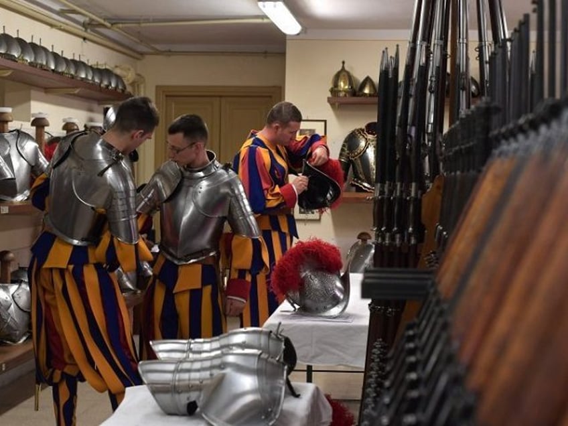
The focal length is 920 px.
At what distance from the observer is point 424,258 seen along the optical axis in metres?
1.93

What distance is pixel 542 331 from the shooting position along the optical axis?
495mm

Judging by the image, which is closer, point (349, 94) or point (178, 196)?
point (178, 196)

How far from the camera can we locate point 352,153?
7.46 metres

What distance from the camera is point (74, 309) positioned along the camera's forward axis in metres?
3.44

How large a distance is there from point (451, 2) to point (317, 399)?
3.81ft

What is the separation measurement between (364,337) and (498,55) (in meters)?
2.19

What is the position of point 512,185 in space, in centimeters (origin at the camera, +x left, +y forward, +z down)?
(-18, 75, -2)

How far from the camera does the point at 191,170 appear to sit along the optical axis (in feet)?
12.8

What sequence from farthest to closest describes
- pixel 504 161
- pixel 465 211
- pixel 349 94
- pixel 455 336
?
pixel 349 94
pixel 465 211
pixel 504 161
pixel 455 336

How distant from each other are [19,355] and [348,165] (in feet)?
11.4

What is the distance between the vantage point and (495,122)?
110 centimetres

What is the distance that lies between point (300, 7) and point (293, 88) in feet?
3.85

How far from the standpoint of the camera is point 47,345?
139 inches

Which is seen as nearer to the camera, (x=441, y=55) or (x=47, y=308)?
(x=441, y=55)

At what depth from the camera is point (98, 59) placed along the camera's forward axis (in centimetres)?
799

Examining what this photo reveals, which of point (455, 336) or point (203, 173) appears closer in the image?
point (455, 336)

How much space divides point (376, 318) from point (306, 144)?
104 inches

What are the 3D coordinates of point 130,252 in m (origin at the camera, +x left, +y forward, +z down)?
(0.57, 3.43, 0.15)

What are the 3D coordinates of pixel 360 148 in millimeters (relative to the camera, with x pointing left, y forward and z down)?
(-612, 7426, -520)

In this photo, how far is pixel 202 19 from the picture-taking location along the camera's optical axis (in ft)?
25.0

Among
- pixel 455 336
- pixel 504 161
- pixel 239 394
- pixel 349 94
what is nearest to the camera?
pixel 455 336

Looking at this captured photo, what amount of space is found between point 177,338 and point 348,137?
3.91 m
